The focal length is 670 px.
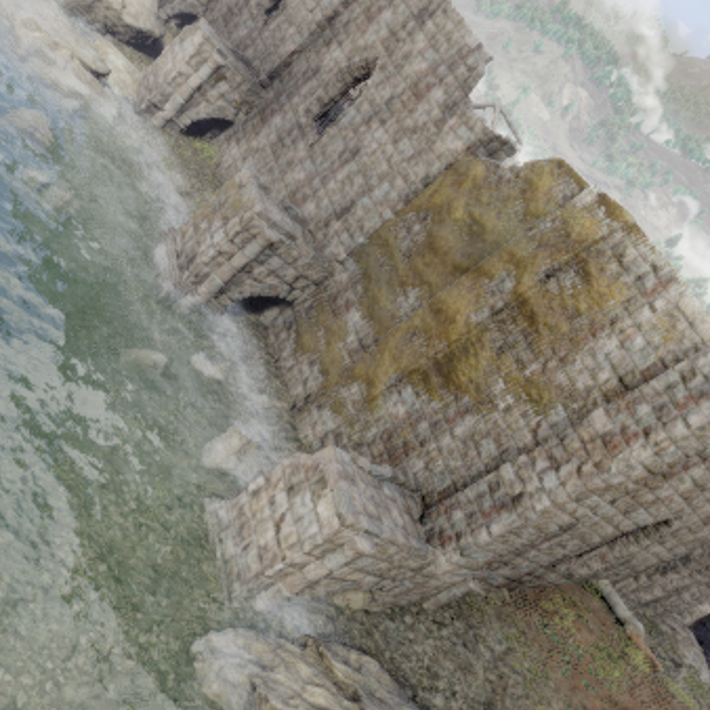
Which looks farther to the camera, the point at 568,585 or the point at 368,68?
the point at 368,68

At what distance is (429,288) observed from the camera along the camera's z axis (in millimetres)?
17646

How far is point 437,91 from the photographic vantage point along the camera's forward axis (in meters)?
20.6

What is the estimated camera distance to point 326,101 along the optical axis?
24287 mm

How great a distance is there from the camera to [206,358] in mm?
17504

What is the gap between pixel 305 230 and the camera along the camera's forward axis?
20.8 metres

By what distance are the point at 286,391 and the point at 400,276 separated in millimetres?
4543

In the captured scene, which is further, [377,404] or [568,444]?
[377,404]

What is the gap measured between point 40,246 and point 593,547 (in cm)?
1572

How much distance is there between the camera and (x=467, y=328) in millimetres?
16260

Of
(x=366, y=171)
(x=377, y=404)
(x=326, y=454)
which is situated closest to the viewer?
(x=326, y=454)

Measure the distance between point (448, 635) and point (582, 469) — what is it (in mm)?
5462

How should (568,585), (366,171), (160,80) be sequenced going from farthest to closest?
(160,80) → (366,171) → (568,585)

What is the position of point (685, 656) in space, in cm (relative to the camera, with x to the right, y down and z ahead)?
(1266, 1161, 2506)

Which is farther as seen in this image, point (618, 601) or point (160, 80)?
point (160, 80)

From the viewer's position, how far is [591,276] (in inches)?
599

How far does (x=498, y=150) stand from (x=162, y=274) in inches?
391

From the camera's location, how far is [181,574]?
1238cm

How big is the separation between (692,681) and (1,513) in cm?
2255

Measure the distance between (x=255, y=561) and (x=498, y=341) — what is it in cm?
753

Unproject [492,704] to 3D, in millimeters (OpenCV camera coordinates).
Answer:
(3145, 8021, 14734)

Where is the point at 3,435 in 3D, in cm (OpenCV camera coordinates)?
(-640, 151, 1197)

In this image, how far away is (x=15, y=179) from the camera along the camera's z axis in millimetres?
17772
